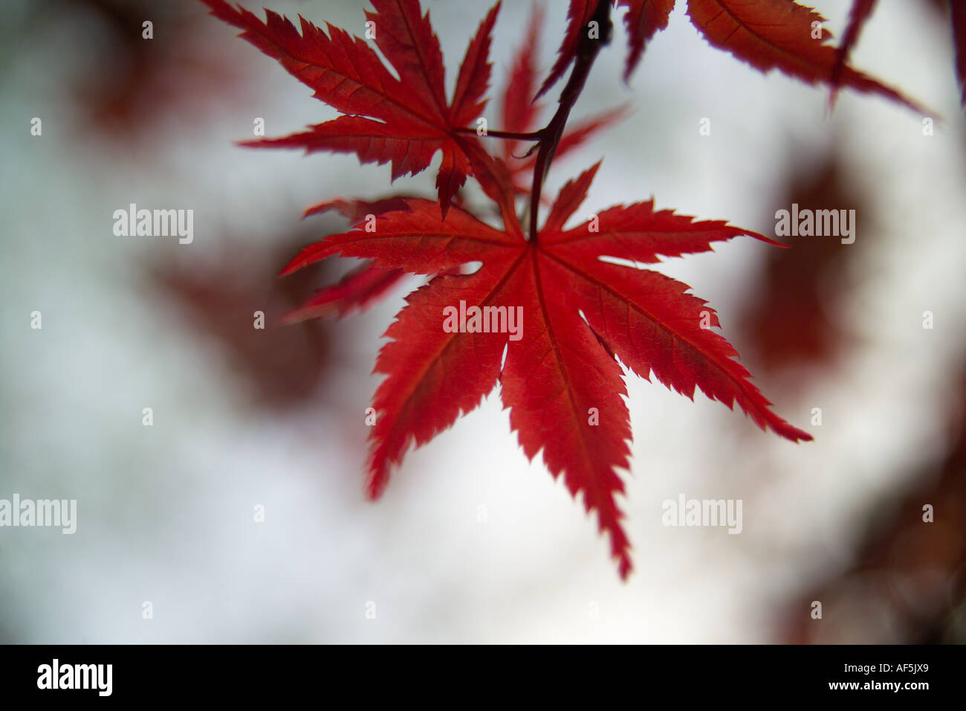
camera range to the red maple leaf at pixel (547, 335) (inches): 3.1
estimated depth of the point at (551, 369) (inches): 3.1
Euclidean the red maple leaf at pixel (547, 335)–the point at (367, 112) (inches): 1.5
